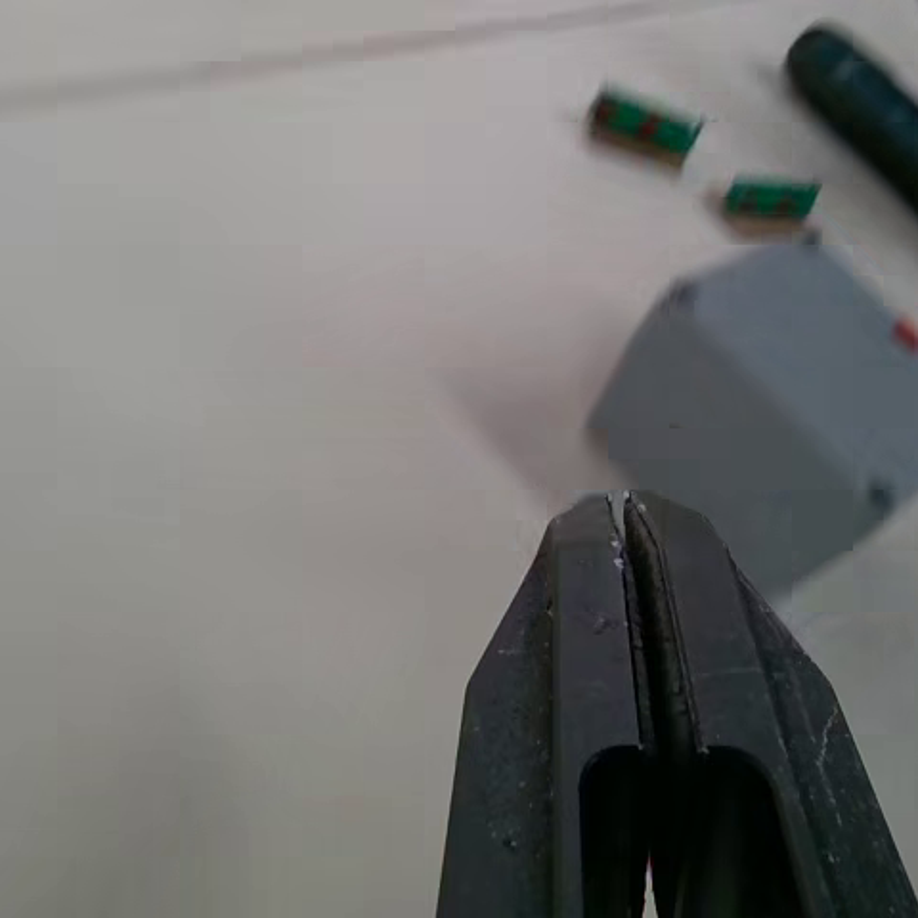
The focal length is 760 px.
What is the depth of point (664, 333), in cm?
18.9
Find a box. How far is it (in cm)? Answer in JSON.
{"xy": [790, 402], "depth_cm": 17.6}
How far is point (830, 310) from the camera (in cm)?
20.5
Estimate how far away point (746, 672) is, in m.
0.063
